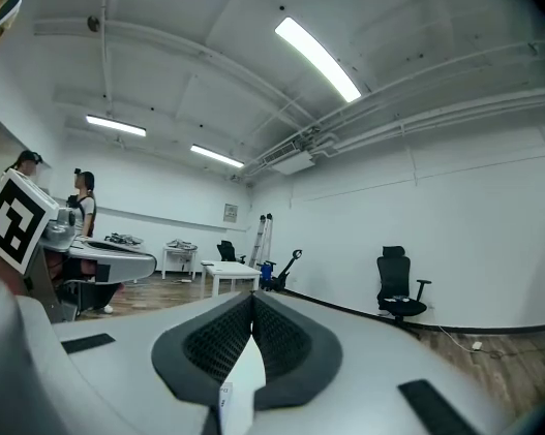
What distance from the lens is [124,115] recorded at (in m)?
2.032

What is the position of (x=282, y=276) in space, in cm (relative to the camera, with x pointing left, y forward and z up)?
(-19.5, 269.1, -104.8)

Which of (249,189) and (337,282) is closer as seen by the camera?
(337,282)

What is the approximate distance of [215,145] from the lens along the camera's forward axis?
3460 mm

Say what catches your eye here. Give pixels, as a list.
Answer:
- pack (225, 400)

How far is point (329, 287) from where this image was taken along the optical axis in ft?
8.877

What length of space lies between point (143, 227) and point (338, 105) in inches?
195.07

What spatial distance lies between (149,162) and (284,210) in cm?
375.4

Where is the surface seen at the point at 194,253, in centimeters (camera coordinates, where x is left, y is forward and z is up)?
(191.9, 354.2, -92.4)

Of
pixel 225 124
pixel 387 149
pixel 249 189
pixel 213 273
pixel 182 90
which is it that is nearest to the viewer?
pixel 213 273

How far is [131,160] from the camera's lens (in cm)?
282.9

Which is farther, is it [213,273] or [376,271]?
[376,271]

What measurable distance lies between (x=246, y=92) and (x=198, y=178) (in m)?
2.797

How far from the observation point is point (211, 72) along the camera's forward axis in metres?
1.588

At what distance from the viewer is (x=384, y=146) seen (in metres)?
2.354

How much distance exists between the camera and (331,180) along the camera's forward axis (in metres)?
3.109

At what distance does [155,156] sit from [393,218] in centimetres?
530.1

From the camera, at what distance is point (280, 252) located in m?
3.773
